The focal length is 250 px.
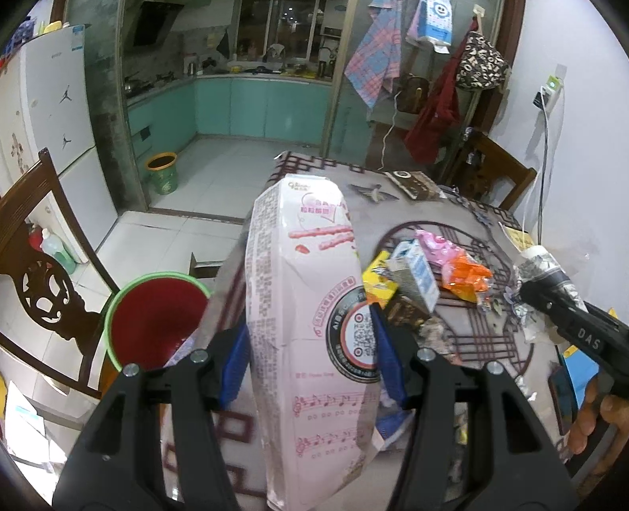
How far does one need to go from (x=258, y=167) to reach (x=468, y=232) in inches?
73.43

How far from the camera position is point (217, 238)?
1405mm

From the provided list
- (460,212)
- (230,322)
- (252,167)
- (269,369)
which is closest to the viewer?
(269,369)

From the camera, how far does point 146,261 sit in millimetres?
1202

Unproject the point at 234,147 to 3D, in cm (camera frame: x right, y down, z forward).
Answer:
(-83.0, -111.1, 225.9)

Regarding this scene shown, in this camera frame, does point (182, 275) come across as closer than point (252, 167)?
Yes

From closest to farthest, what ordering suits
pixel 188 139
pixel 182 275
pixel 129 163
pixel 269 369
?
1. pixel 269 369
2. pixel 182 275
3. pixel 129 163
4. pixel 188 139

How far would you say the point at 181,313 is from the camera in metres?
0.49

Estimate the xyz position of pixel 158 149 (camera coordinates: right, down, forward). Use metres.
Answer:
(-1.387, -0.927, 1.697)

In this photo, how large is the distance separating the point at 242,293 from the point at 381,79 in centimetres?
95.1

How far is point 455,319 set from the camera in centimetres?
37.6

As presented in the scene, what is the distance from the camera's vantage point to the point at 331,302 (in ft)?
0.32

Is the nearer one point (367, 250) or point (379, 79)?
point (367, 250)

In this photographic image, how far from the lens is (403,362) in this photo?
0.247 feet

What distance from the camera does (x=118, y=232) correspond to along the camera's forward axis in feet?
4.26

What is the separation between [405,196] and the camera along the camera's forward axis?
24.69 inches

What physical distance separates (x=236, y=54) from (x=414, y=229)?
3.04 m

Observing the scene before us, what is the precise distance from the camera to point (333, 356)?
90 mm

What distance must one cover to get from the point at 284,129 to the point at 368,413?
2.66 metres

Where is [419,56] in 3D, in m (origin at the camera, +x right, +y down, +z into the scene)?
(0.451, -0.846, 0.716)

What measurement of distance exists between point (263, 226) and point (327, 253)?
3.2 centimetres

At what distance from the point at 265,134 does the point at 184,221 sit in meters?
1.46

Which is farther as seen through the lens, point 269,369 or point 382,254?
point 382,254
